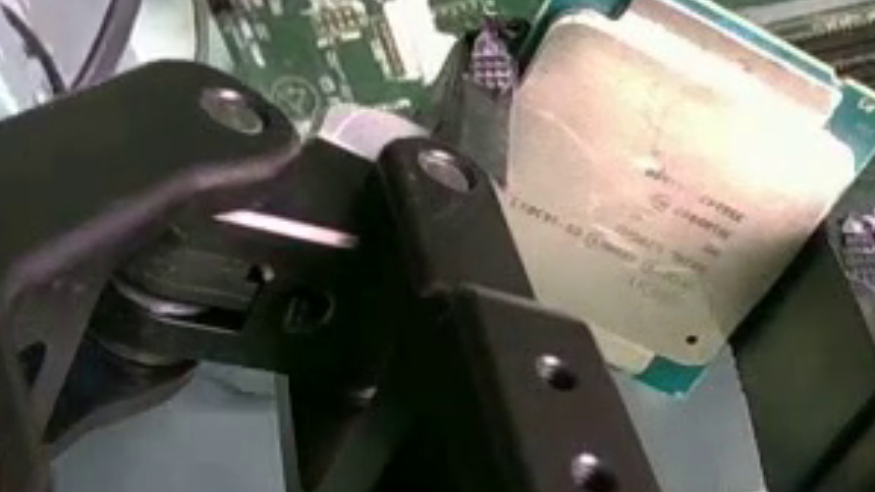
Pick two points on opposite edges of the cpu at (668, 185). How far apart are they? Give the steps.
Physical size ≈ 4.3 cm
Edges: (511, 98), (794, 255)
Apparent size = √((794 − 511)² + (255 − 98)²) = 324 px
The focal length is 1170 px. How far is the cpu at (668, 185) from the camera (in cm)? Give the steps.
Depth = focal length × physical size ÷ apparent size = 1170 × 4.3 ÷ 324 = 15.5 cm
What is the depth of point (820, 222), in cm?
15.4
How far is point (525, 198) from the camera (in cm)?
15.2
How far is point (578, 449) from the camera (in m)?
0.082
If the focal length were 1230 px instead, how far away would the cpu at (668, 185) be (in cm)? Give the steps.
Depth = focal length × physical size ÷ apparent size = 1230 × 4.3 ÷ 324 = 16.3 cm
